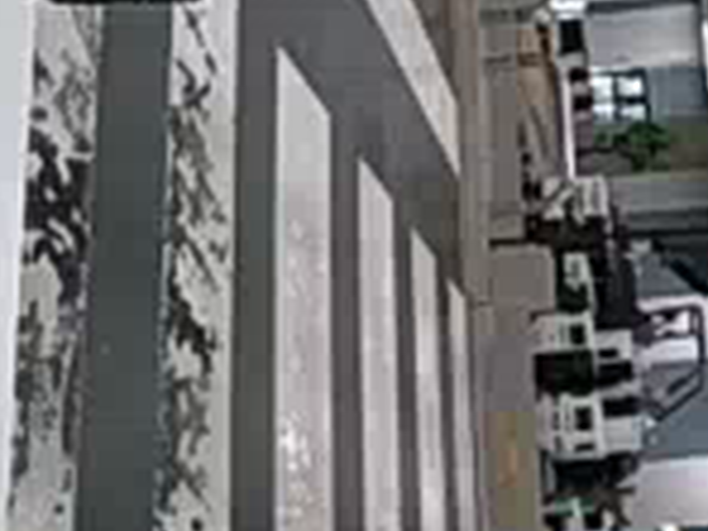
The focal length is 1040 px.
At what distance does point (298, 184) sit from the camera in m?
3.662

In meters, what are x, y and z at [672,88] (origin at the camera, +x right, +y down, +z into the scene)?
(3.949, -2.231, 12.552)

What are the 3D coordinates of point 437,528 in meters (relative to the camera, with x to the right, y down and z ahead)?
(0.422, 1.310, 5.176)

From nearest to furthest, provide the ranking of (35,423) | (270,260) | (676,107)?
(35,423), (270,260), (676,107)

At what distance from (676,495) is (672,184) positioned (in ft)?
13.013

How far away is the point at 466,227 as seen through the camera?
6737mm

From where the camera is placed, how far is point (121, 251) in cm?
241.8

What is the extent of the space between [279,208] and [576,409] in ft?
20.390

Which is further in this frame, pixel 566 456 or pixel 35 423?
pixel 566 456

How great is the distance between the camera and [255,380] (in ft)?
10.156

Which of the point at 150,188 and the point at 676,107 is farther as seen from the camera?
the point at 676,107

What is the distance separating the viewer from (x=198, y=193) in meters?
2.840

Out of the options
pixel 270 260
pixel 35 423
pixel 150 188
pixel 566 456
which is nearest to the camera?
pixel 35 423

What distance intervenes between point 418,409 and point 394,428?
1.536 feet

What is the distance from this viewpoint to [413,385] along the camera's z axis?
5015 millimetres

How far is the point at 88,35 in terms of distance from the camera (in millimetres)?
2382

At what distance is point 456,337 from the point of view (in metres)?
6.173

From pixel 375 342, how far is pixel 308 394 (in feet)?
2.964

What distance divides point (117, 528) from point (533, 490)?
5744mm

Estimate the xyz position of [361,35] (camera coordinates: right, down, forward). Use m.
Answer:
(0.050, -0.999, 4.651)

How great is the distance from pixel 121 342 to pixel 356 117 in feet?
7.473

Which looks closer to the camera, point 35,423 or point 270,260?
point 35,423

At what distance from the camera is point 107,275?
7.697 feet
